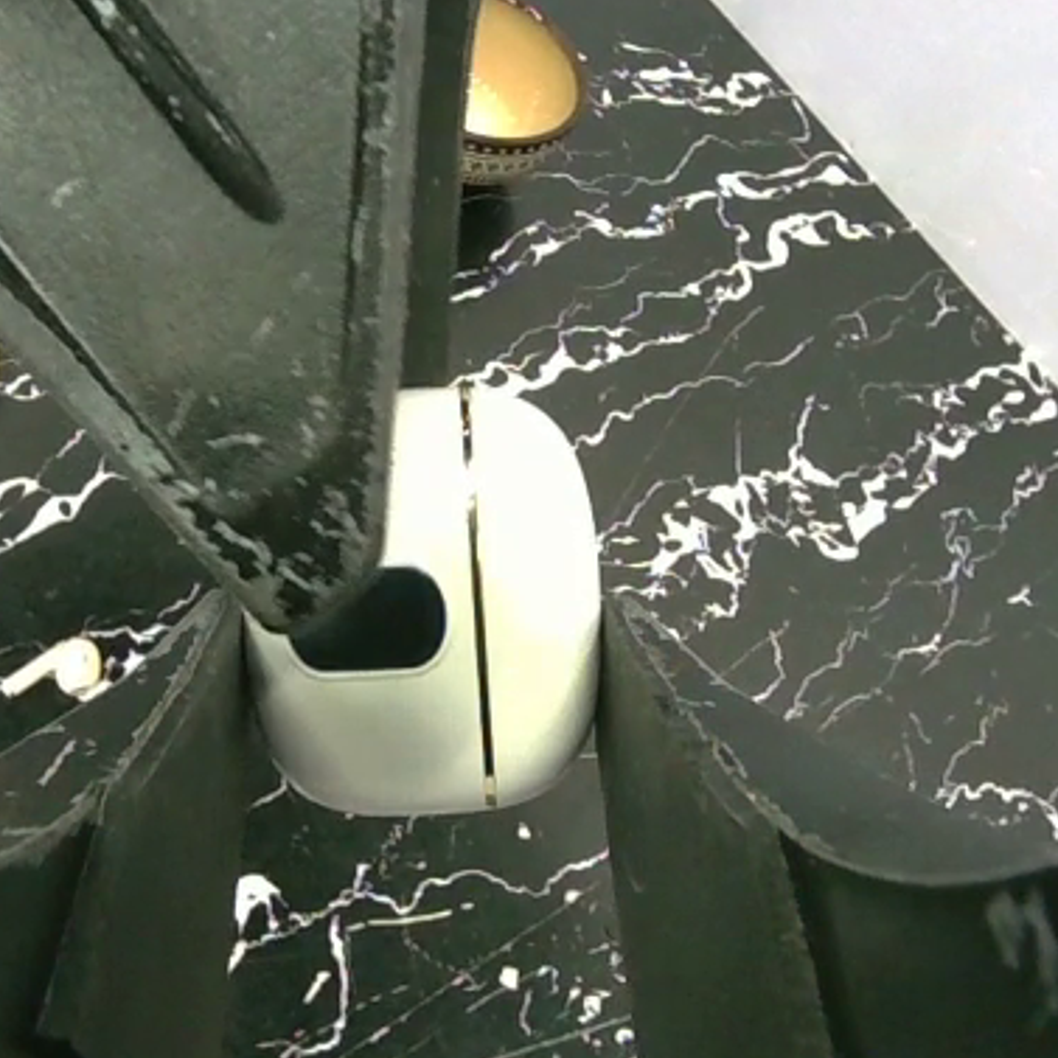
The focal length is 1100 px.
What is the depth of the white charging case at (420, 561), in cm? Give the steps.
Actual size ≈ 5.2 cm
Edge pixels: (413, 390), (431, 813)
Apparent size = √((431 − 413)² + (813 − 390)²) = 423 px
Depth = focal length × actual size / apparent size = 1100 × 5.2 / 423 = 13.5 cm
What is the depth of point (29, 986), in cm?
6.2
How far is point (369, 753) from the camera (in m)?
0.132
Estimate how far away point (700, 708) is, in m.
0.101
